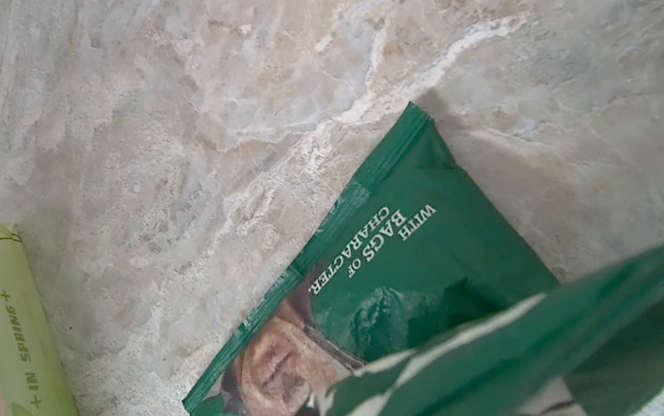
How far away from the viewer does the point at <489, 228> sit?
Somewhere near 19.3 cm.
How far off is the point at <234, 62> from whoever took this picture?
Around 26.8 cm.
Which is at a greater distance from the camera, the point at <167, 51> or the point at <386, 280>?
That's the point at <167, 51>.
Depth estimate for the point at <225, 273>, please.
Maybe 27.0 cm.
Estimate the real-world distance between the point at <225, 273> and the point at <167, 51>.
Approximately 13.9 cm.
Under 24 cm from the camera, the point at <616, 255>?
Yep
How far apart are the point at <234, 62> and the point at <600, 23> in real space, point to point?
Best guess: 18.5 cm.
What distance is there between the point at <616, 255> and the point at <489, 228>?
It's about 4.5 cm.
